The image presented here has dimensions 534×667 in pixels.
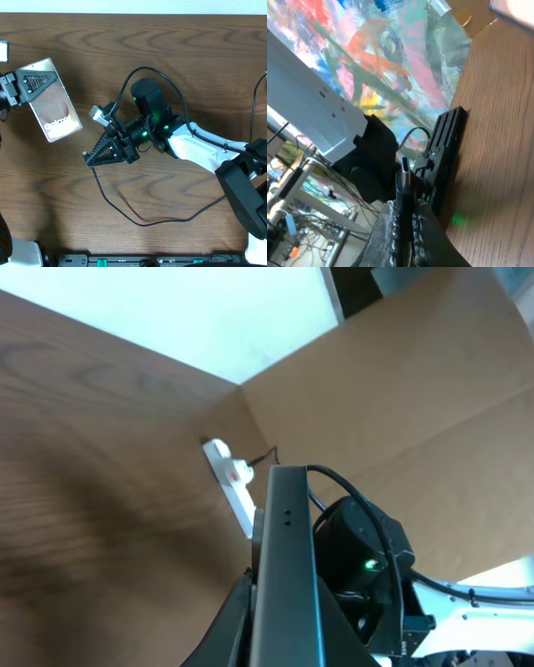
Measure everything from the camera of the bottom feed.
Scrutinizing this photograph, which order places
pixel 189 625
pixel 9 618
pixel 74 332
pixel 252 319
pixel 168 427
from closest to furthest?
pixel 9 618 < pixel 189 625 < pixel 74 332 < pixel 168 427 < pixel 252 319

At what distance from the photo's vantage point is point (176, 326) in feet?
2.302

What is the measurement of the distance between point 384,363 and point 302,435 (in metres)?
0.313

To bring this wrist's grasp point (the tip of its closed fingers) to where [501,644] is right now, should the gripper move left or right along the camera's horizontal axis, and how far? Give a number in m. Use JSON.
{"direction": "right", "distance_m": 0.221}

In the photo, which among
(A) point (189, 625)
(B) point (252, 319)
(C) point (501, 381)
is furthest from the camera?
(C) point (501, 381)

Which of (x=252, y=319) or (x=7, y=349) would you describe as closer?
(x=7, y=349)

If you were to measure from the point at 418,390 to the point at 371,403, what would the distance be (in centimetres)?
13.4

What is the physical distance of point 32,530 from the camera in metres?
0.342

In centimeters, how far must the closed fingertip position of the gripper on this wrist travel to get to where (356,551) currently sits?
17.3

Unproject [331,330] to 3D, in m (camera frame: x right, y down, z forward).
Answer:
(0.194, -0.403, 1.058)

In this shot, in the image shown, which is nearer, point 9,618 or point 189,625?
point 9,618

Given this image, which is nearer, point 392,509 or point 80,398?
point 80,398

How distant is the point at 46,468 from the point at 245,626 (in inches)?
15.26

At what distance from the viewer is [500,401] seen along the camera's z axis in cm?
90.0

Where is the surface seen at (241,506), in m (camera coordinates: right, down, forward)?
(-0.051, 0.079, 0.726)

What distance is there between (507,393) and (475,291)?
0.919ft

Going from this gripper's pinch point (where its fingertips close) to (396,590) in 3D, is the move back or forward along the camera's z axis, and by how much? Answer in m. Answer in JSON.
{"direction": "forward", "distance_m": 0.179}

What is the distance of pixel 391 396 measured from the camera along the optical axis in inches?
39.46

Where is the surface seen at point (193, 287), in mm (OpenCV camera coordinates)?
(-123, -302, 615)

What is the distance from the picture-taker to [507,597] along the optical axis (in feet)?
1.134

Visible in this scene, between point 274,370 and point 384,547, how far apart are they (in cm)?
94.5

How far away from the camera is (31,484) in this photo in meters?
0.363

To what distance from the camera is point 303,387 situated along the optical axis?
1.099 meters

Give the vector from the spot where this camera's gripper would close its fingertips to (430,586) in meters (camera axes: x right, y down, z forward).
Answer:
(0.151, 0.081, 0.241)

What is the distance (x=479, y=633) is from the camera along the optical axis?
324 millimetres

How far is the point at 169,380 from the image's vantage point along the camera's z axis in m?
0.753

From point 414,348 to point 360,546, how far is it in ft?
2.890
